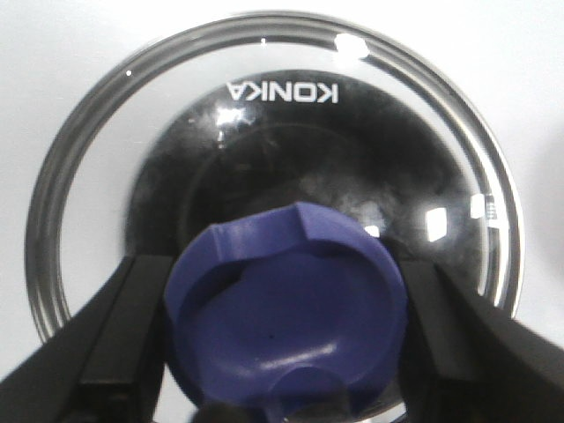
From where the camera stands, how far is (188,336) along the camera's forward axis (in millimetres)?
93

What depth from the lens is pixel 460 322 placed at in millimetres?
88

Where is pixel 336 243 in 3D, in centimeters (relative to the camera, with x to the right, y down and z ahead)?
(1.1, 1.1, 9.0)

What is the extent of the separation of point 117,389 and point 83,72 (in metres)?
0.259

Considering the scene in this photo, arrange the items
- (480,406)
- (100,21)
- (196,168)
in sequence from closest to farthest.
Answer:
(480,406) → (196,168) → (100,21)

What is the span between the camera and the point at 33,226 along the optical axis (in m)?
0.180

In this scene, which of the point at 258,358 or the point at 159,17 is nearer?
the point at 258,358

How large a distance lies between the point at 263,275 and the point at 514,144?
0.836ft

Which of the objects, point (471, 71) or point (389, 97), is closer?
point (389, 97)

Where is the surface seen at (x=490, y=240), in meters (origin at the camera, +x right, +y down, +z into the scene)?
(0.093, 0.022, 0.194)

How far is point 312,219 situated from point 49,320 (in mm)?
143

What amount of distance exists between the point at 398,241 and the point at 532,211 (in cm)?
15.0

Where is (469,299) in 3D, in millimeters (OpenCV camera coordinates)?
(38, 22, 89)

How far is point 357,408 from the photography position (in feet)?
0.304

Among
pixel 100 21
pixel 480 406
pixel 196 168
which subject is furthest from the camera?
pixel 100 21

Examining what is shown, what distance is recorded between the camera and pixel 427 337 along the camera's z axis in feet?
0.276

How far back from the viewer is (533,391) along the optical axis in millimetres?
68

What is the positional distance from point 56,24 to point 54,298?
190mm

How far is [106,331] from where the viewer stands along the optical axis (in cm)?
8.2

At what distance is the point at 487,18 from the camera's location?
28.6 centimetres

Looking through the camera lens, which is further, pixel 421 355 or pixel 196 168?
pixel 196 168

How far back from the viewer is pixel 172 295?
92 mm

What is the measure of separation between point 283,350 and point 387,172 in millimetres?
119
